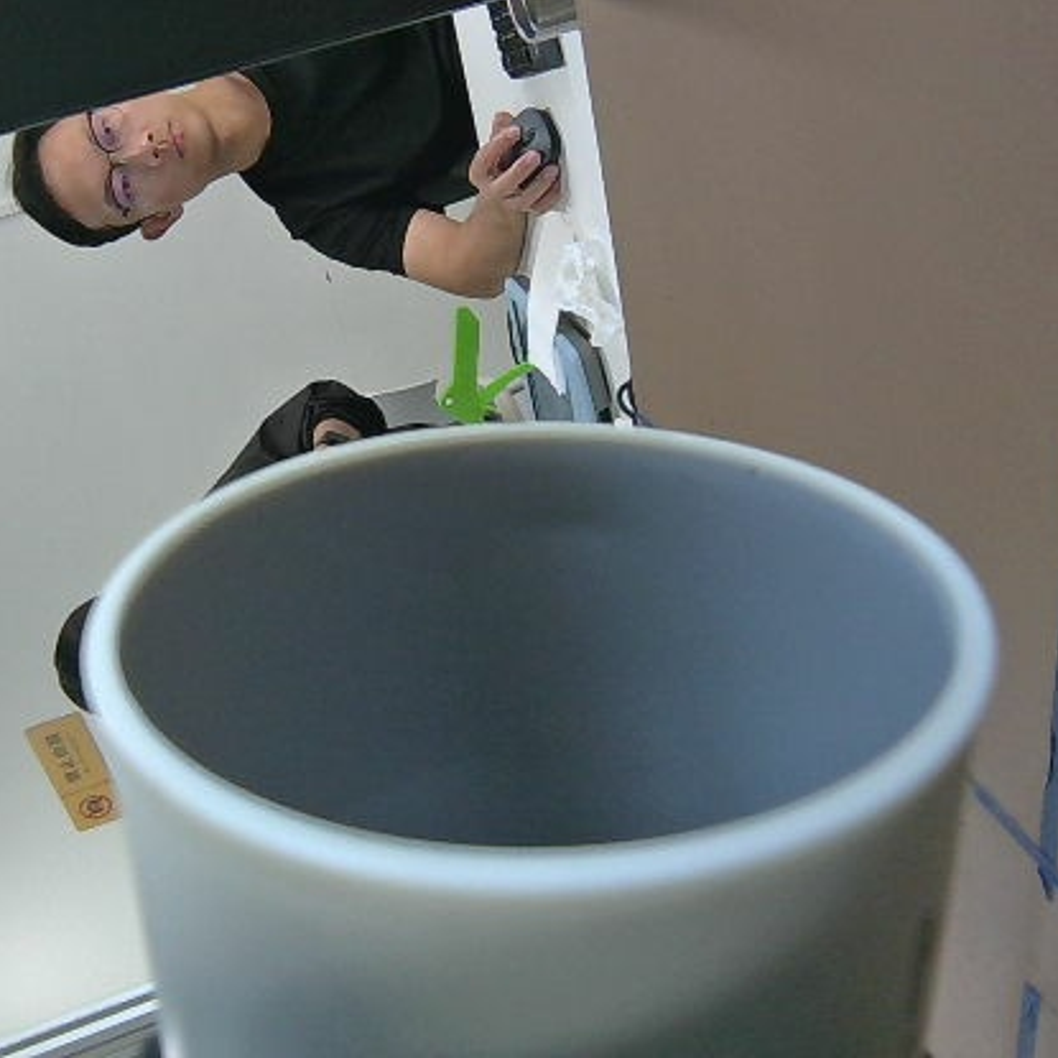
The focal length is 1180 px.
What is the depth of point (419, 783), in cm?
15.3
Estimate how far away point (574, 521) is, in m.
0.15
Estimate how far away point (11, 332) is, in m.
2.63
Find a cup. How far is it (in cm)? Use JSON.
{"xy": [534, 906], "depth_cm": 8.1}
